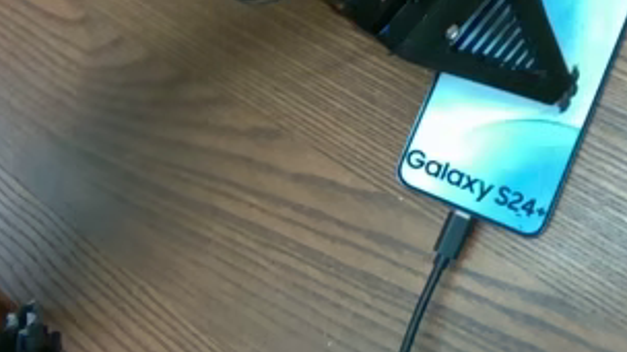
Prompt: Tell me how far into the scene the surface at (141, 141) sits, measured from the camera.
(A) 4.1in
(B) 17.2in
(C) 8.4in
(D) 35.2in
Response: B

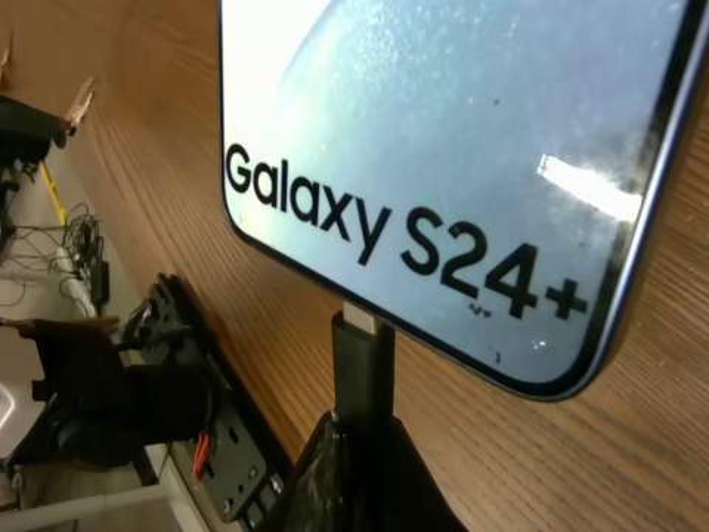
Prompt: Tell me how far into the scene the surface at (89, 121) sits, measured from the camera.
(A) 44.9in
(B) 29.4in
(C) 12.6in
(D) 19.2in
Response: B

